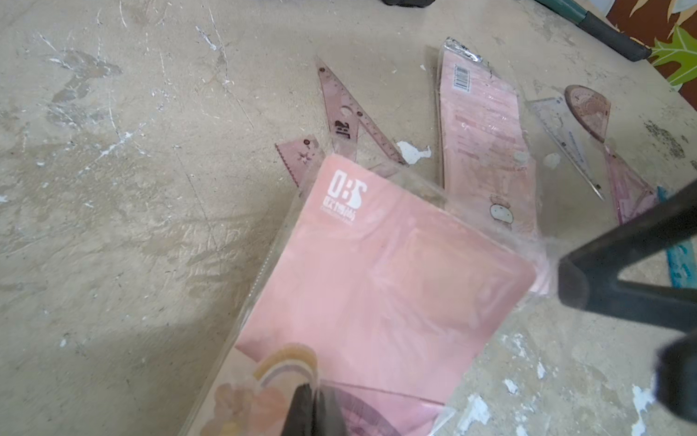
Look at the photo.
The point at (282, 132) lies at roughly 8.3 inches from the camera.
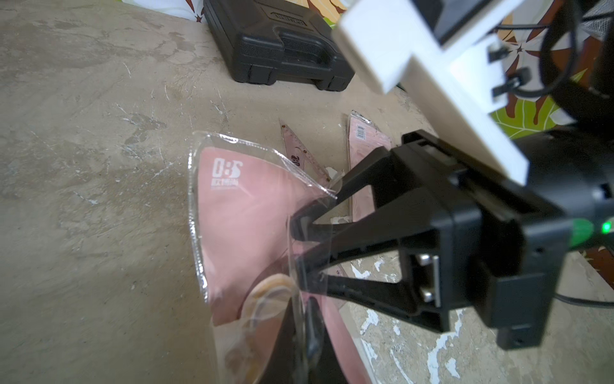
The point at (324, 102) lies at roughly 15.4 inches from the camera.
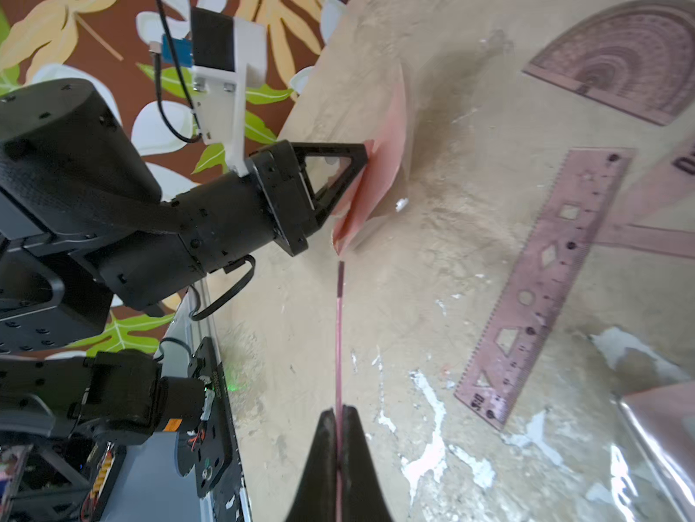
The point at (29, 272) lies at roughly 6.6 inches from the camera.
